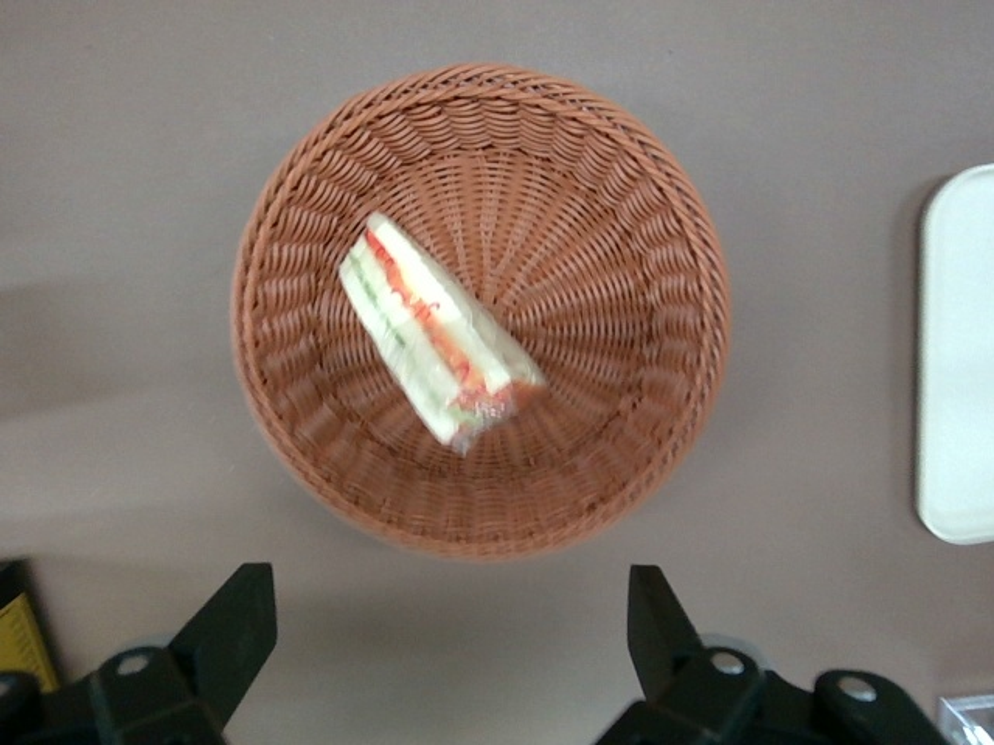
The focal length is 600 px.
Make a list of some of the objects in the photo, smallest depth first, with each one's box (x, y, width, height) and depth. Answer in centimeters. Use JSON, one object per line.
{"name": "wrapped sandwich", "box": [339, 213, 206, 240], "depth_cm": 29.0}
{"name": "brown wicker basket", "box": [233, 65, 495, 494], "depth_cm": 37.8}
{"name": "white plastic tray", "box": [916, 165, 78, 378], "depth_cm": 42.2}

